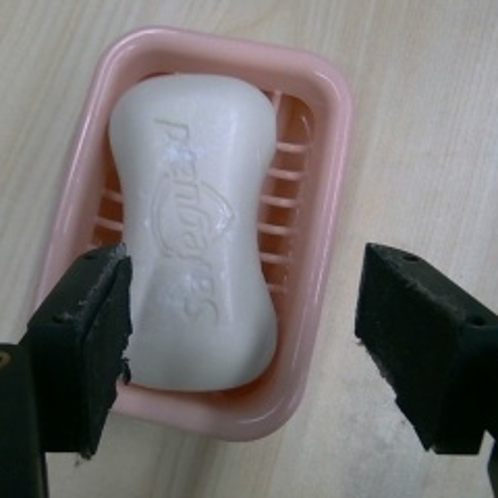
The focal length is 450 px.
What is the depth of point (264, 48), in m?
0.147
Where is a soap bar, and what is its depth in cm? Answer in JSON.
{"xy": [191, 131], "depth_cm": 12.4}
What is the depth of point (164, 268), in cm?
11.9
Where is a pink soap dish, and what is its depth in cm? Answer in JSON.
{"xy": [239, 413], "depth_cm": 13.0}
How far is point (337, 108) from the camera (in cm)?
14.2
